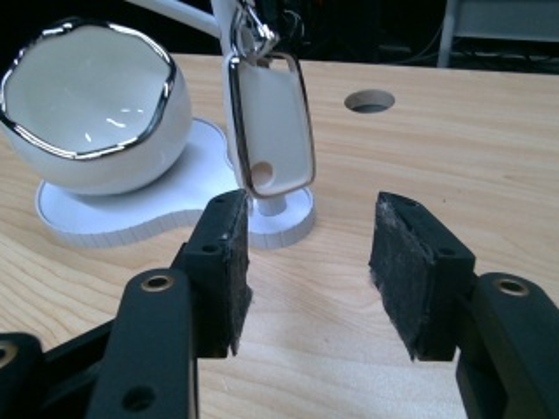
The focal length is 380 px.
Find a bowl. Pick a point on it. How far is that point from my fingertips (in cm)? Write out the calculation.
Where the fingertips would meet: pixel (310, 231), depth ≈ 11.2 cm
Bowl: pixel (95, 103), depth ≈ 31.8 cm
Ahead = object depth - fingertip depth = 31.8 - 11.2 = 20.6 cm
Right of the fingertips ≈ -16.5 cm
Down from the fingertips ≈ -9.5 cm
Total distance = √(ahead² + right² + down²) = √(20.6² + (-16.5)² + (-9.5)²) = 28.1 cm
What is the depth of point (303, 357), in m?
0.198
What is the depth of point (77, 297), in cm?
25.0
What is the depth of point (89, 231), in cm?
27.8
